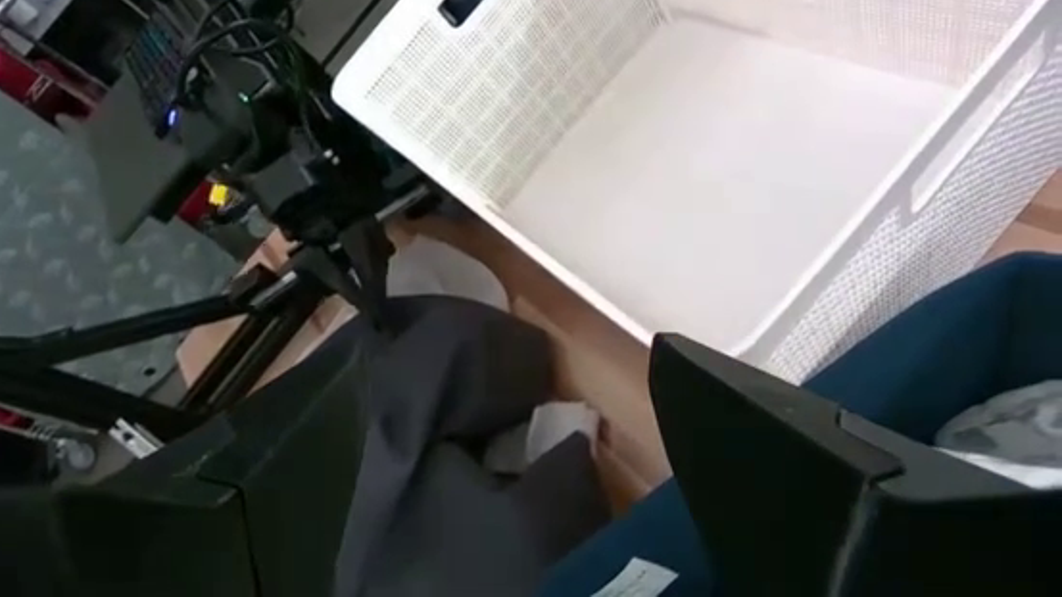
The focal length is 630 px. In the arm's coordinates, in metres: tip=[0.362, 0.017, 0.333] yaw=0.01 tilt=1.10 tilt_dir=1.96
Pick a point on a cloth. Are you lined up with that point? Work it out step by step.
Cloth: pixel (408, 338)
Spot straight below the gripper: (851, 583)
Gap right in the picture ≈ -0.231 m
Gap up in the picture ≈ 0.172 m
Picture right, in the arm's axes = (cos(yaw), sin(yaw)) = (cos(0.01), sin(0.01)) = (1.000, 0.010)
Picture up, in the arm's axes = (-sin(yaw), cos(yaw)) = (-0.010, 1.000)
Move = gap right × picture right + gap up × picture up = -0.231 × (1.000, 0.010) + 0.172 × (-0.010, 1.000) = (-0.233, 0.170) m
Target = tip + move = (0.362, 0.017) + (-0.233, 0.170) = (0.129, 0.187) m
Length of the move = √((-0.233)² + 0.170²) = 0.288 m
Lined up (within 0.02 m)? 0.288 ≥ 0.02, so no
